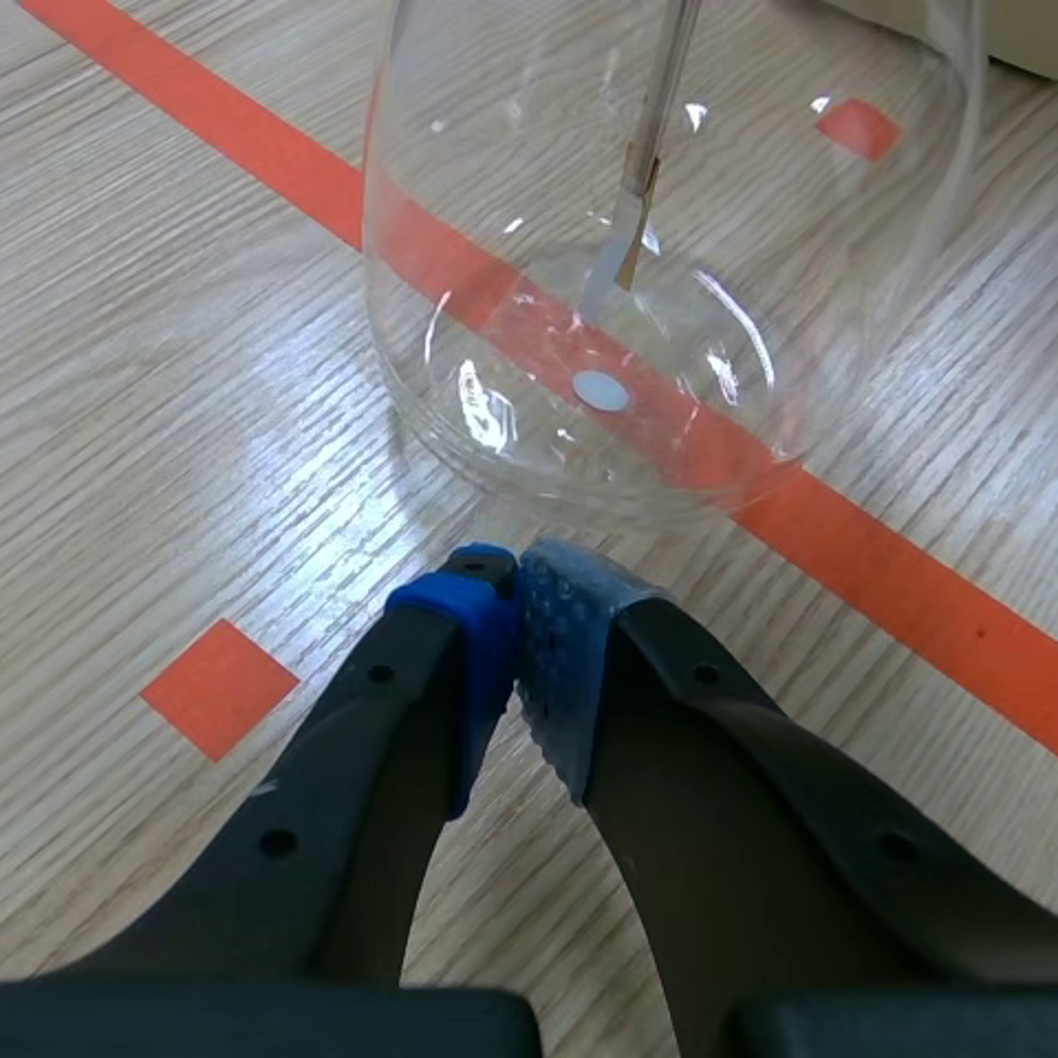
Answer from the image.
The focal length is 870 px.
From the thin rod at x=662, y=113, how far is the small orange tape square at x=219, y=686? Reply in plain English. It comes to 11.8 centimetres.
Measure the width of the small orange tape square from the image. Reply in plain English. 1.9 centimetres, roughly.
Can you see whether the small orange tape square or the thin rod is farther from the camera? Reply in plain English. The small orange tape square sits farther back.
